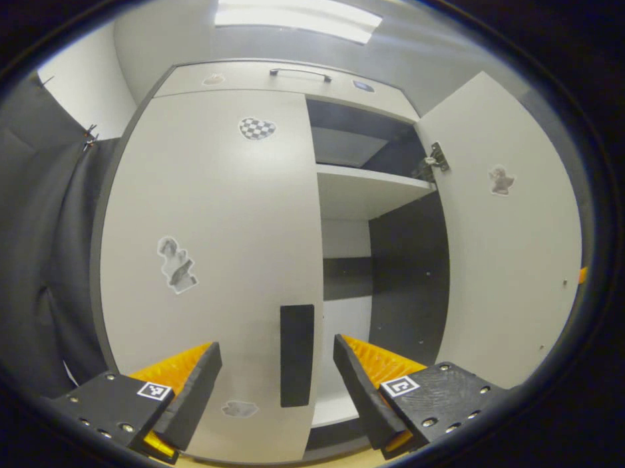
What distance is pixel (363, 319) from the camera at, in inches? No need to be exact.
22 inches
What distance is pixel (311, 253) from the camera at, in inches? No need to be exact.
9 inches
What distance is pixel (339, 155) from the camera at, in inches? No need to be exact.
21 inches
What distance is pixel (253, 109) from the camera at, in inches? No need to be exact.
10 inches
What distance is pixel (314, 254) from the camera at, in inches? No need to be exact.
9 inches
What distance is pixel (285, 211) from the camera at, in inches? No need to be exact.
9 inches
